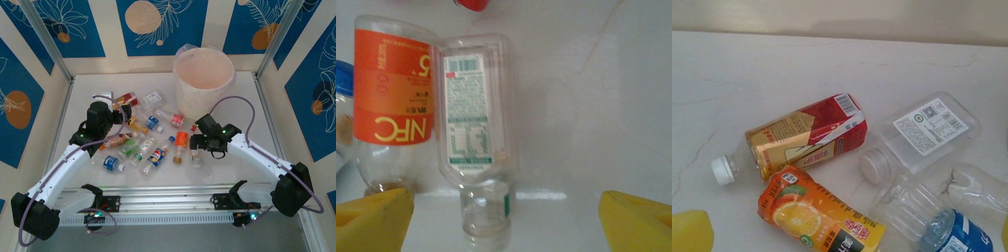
The white label seen at (927, 131) vs the blue label seen at (953, 239), which is nearer the lens?
=> blue label
quick q: the surface at (896, 79) under 1000 millimetres from the cam?
=> Yes.
Camera distance of the surface at (978, 239) (millimeters)? Leave out the unit.
=> 282
Which is at less depth: the surface at (896, 9) or the orange fruit label seen at (819, 224)?
=> orange fruit label seen at (819, 224)
checking depth order, the surface at (706, 128) or the surface at (913, 192) nearer the camera?
=> surface at (913, 192)
Does the surface at (953, 191) fall at a range of less than 140 millimetres from the camera?
=> No.
